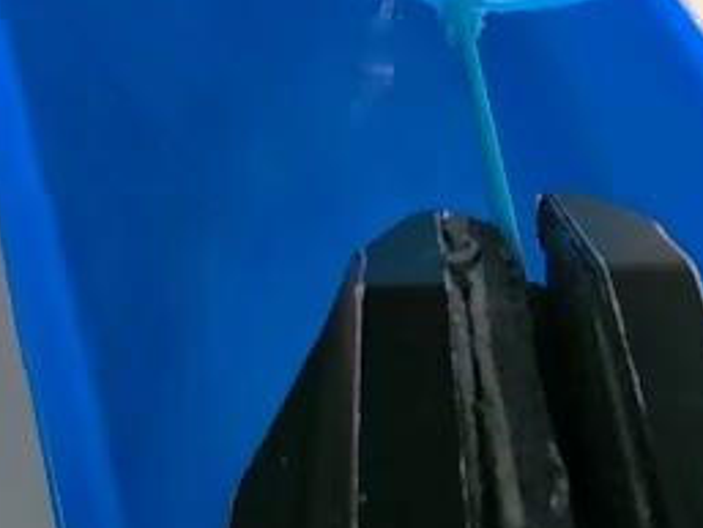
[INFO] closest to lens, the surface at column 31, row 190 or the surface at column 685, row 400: the surface at column 685, row 400
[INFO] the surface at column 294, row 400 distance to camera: 7.0 cm
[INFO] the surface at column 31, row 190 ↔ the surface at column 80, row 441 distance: 5.5 cm
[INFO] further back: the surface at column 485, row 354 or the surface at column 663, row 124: the surface at column 663, row 124
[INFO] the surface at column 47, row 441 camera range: 18.6 cm
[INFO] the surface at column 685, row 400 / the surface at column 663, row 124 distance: 25.3 cm
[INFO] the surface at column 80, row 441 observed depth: 18.5 cm
